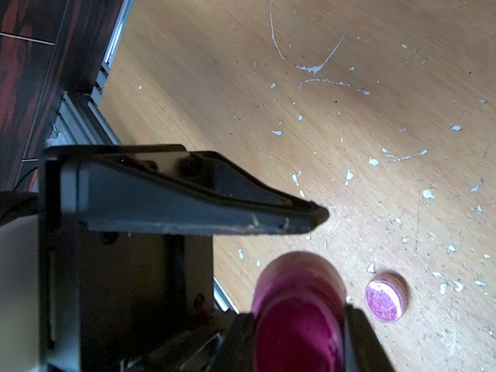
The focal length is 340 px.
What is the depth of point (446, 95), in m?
0.255
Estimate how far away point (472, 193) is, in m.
0.246
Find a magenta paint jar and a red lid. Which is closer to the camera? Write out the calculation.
Magenta paint jar: pixel (301, 289), depth: about 8.5 cm
Red lid: pixel (385, 289), depth: about 27.8 cm
Depths: 8.5 < 27.8
Closer: magenta paint jar
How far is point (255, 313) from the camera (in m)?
0.089
